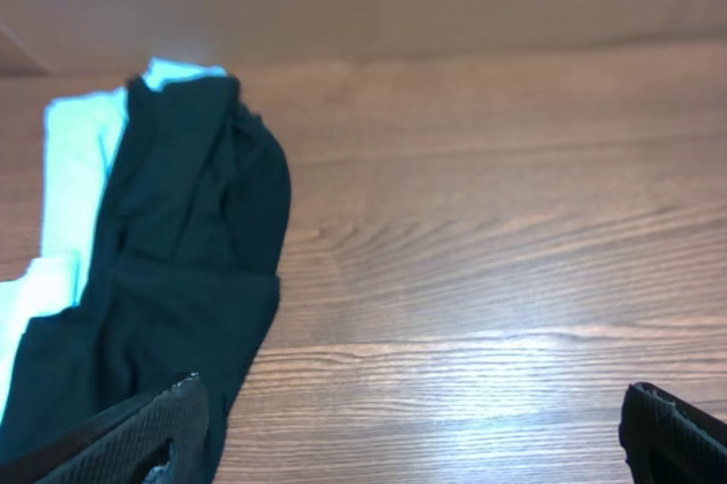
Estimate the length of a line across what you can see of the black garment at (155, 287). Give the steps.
Real size ≈ 17.5 cm
Edge pixels: (92, 264), (267, 330)
Apparent size = √((267 − 92)² + (330 − 264)²) = 187 px
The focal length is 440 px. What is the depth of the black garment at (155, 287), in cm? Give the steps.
Distance from the camera = focal length × real size / apparent size = 440 × 17.5 / 187 = 41.2 cm
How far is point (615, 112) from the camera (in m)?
0.523
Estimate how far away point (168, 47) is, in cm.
53.6
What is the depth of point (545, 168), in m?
0.484
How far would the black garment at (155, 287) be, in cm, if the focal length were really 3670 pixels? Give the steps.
Distance from the camera = focal length × real size / apparent size = 3670 × 17.5 / 187 = 343.4 cm
